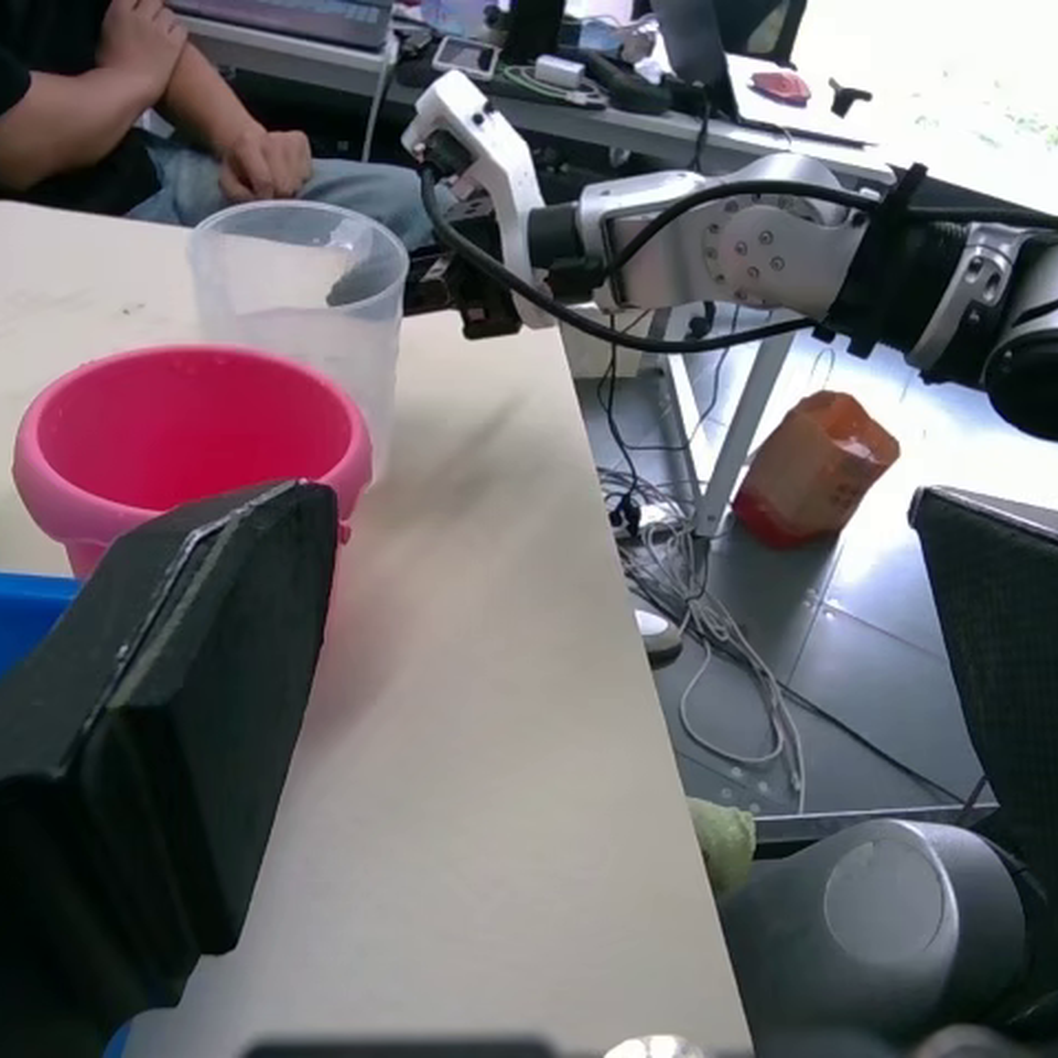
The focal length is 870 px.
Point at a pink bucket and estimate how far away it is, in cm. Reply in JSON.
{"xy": [111, 417], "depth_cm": 30.4}
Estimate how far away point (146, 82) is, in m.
0.903
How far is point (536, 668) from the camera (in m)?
0.368
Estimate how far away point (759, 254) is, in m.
0.391
